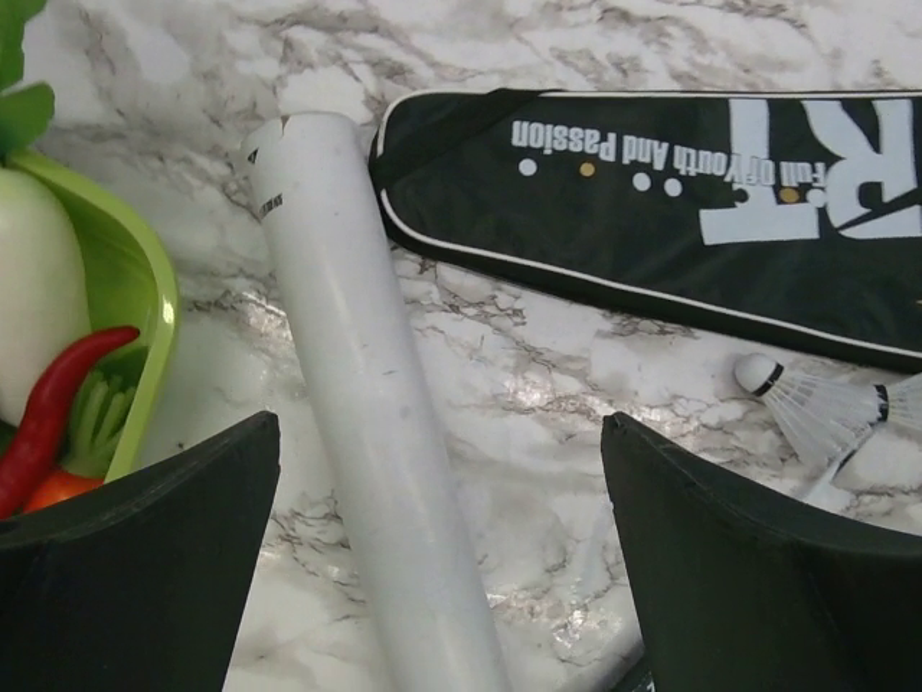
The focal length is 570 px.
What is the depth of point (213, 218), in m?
0.345
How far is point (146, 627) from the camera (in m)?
0.087
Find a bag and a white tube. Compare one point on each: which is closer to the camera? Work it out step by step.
Bag: pixel (757, 216), depth ~ 38.3 cm
White tube: pixel (311, 188), depth ~ 29.0 cm
Comparison: 29.0 < 38.3
Closer to the camera: white tube
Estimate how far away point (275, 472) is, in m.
0.143
